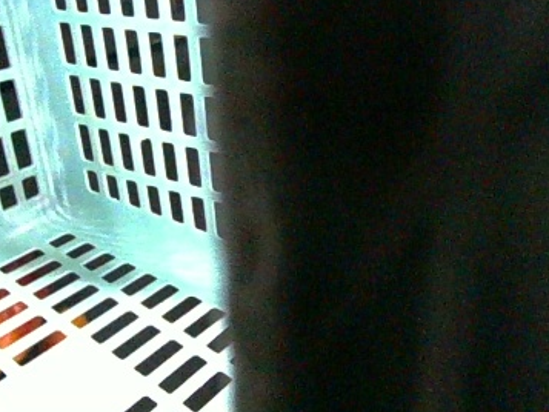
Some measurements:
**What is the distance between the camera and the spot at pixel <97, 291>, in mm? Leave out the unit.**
308

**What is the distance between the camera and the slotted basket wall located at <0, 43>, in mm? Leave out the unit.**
311

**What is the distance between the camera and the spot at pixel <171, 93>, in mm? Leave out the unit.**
296

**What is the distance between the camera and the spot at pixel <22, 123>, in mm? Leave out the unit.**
337

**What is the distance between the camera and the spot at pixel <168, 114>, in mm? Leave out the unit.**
320

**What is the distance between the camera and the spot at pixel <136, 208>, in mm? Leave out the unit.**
347

